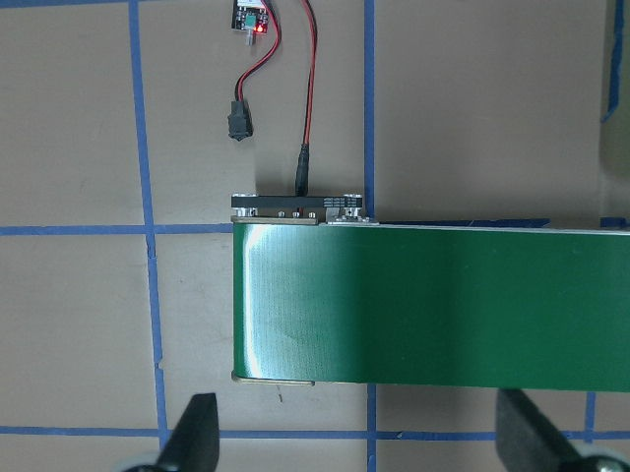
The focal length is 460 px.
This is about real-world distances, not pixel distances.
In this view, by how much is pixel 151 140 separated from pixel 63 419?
1.129ft

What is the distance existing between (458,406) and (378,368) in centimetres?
14.4

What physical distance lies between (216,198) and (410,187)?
20.8 cm

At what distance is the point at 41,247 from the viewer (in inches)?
19.99

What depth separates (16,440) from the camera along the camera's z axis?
0.542m

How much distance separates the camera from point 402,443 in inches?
20.43

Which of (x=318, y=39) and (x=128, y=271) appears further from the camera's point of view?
(x=128, y=271)

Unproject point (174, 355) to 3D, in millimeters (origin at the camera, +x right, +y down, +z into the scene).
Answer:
(-162, 134, 518)

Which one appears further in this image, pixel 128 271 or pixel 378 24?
pixel 128 271

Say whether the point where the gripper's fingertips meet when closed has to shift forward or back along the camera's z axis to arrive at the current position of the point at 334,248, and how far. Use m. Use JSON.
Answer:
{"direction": "forward", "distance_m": 0.258}

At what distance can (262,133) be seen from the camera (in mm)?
479

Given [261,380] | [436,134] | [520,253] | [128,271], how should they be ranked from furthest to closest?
[128,271], [436,134], [261,380], [520,253]

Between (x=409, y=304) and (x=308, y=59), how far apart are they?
26.5 cm

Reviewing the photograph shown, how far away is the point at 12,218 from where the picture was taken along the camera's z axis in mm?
505

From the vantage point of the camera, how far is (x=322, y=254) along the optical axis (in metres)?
0.419

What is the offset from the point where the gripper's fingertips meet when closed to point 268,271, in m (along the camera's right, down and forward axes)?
(-0.058, -0.026, 0.264)

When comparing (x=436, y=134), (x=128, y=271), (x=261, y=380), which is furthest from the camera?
(x=128, y=271)

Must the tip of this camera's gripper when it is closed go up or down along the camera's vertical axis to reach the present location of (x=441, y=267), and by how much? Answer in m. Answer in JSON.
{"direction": "up", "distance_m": 0.030}

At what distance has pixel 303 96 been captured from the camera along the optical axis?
18.58 inches

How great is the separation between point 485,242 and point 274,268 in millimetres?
193

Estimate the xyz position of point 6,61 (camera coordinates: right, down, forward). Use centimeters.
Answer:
(-33.0, -18.8, 48.2)

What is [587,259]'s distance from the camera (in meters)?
0.407

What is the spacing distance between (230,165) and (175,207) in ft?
0.250

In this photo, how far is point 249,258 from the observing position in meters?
0.423

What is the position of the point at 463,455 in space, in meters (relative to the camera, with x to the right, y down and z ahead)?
(0.165, 0.247, 0.517)

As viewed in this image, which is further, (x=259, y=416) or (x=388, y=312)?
(x=259, y=416)

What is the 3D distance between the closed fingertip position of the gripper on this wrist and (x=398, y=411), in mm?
388
